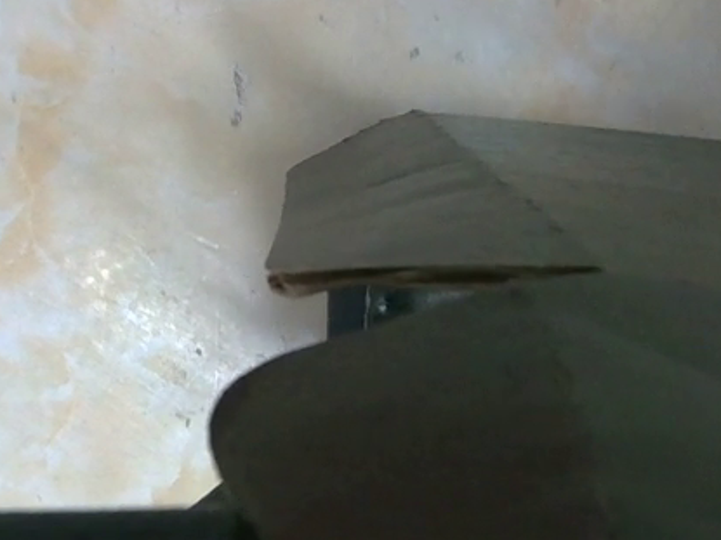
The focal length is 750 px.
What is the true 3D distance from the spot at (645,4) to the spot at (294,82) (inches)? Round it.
3 in

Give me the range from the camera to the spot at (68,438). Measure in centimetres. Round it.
17 cm

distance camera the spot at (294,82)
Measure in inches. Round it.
6 in

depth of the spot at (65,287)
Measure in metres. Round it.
0.16 m

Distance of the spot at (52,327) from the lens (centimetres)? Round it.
16 cm

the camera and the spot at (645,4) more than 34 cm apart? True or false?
false

